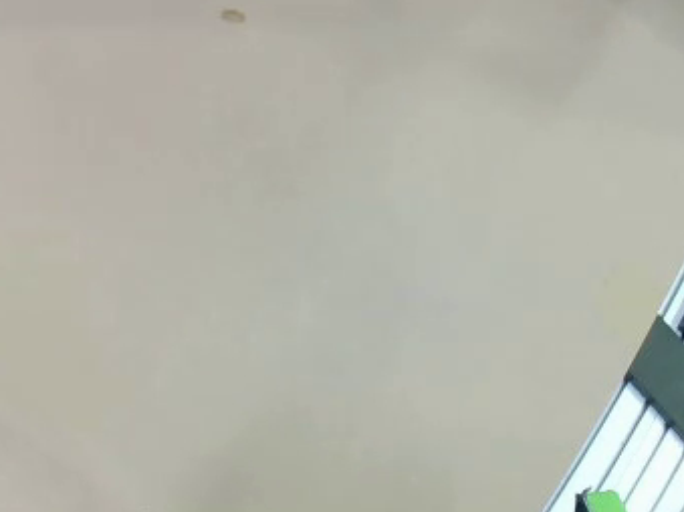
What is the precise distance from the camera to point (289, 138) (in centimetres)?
47.2

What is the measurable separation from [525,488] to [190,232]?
10.63 inches

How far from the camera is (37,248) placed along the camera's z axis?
0.442 metres

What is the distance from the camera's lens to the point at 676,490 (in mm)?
599

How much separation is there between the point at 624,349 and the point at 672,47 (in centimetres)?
24.3

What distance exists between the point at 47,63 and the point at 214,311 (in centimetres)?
21.1

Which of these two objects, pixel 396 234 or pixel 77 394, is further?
pixel 396 234

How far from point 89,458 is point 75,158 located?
0.636 feet

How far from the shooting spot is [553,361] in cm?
46.2

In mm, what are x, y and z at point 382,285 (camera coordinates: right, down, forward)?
(25, 18, 460)

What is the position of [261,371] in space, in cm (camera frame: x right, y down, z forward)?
(-4.9, 7.1, 44.2)

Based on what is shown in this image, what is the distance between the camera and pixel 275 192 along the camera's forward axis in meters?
0.464

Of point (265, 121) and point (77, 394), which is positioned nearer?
point (77, 394)

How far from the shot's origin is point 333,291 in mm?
456

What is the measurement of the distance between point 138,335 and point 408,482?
19.2cm

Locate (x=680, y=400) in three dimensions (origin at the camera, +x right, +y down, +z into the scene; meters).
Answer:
(0.307, 0.125, 0.602)

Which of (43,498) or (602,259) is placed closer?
(43,498)

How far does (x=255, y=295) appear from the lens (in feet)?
1.478

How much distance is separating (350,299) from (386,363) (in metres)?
0.046

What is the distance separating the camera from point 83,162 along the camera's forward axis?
0.456 meters

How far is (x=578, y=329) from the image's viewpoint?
1.534 ft
